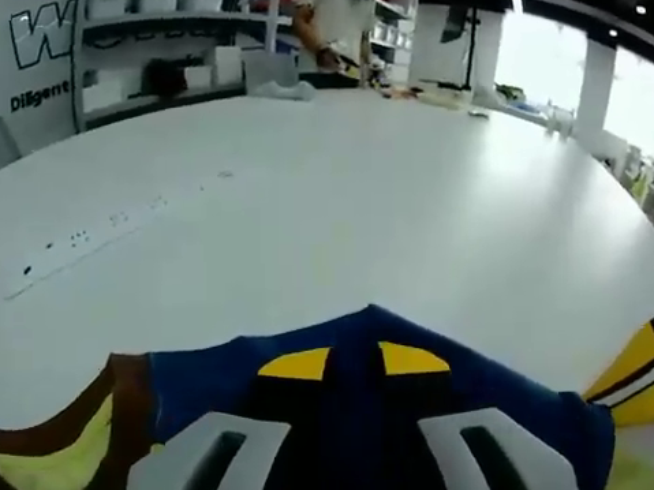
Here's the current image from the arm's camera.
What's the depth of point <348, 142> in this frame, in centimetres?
Roughly 41.7 centimetres.
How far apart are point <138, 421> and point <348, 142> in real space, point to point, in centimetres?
They're about 41.9 centimetres apart.
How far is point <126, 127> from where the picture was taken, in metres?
Around 0.504 metres.
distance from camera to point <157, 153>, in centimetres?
It's 34.9 centimetres away.
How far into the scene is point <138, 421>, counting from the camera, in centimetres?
Roughly 8.4 centimetres from the viewpoint.
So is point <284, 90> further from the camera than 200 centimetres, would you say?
no
